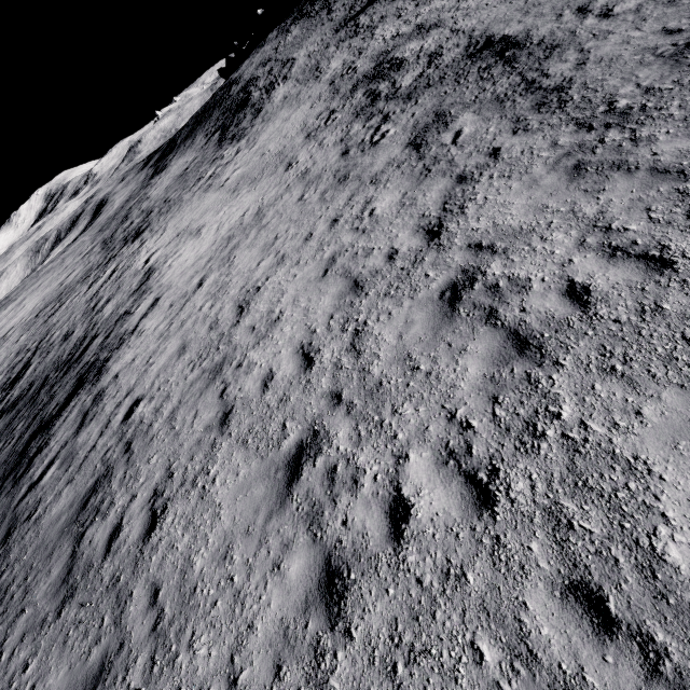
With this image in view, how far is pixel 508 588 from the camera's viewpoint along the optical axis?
339cm

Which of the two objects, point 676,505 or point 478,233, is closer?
point 676,505

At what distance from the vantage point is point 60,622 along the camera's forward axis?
236 inches

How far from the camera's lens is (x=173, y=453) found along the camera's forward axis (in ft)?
24.2

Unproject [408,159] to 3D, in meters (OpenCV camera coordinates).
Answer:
(2.11, -6.21, 11.52)

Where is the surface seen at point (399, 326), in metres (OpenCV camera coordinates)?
(1.03, -0.36, 6.54)

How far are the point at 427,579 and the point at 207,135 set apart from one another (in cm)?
5281

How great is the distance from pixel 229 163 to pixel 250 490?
28.6 metres

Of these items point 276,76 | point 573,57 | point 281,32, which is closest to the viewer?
point 573,57

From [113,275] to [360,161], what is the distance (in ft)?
59.6

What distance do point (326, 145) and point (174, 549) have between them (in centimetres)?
1813

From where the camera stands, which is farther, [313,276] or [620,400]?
[313,276]

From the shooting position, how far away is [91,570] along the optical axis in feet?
21.0

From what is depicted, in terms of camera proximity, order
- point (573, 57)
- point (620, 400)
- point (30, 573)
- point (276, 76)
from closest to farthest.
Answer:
point (620, 400) < point (30, 573) < point (573, 57) < point (276, 76)

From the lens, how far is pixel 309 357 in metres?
7.23

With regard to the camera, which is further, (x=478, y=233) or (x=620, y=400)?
(x=478, y=233)

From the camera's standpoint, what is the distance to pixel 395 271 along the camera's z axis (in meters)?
7.76

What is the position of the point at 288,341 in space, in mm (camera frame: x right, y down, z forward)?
(-1312, -87, 8000)

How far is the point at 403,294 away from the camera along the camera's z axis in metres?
7.07

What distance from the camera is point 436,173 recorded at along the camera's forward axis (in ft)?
32.5

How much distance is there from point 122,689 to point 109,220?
54805mm

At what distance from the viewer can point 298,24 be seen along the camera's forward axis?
48.4 metres

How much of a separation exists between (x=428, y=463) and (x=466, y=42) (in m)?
20.6
